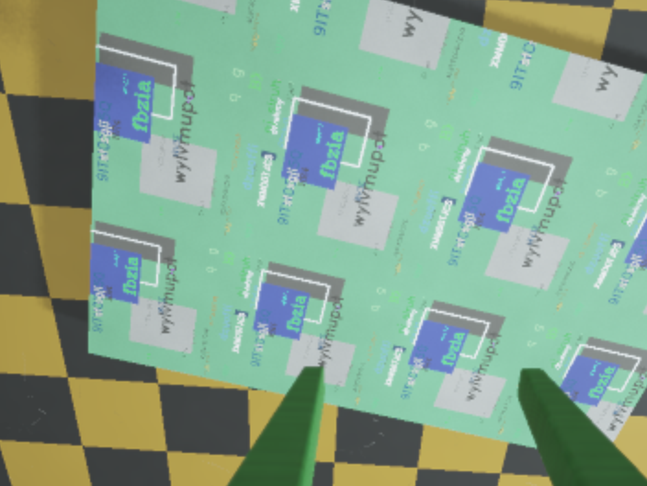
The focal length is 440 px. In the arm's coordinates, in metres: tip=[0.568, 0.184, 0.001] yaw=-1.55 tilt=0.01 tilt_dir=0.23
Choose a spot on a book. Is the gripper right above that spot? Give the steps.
Book: at (394, 196)
Going straight down, the gripper lands at: (402, 244)
Offset right in the image: about -0.004 m
Offset up in the image: about 0.019 m
Image right, in the arm's axes = (cos(yaw), sin(yaw)) = (cos(-1.55), sin(-1.55)) = (0.021, -1.000)
Image up, in the arm's axes = (-sin(yaw), cos(yaw)) = (1.000, 0.021)
Move = offset right * image right + offset up * image up = -0.004 * (0.021, -1.000) + 0.019 * (1.000, 0.021) = (0.019, 0.004) m
Goal = tip + move = (0.568, 0.184) + (0.019, 0.004) = (0.587, 0.188) m
Length of the move = sqrt(0.019^2 + 0.004^2) = 0.019 m
Lined up (within 0.02 m)? 0.019 < 0.02, so yes
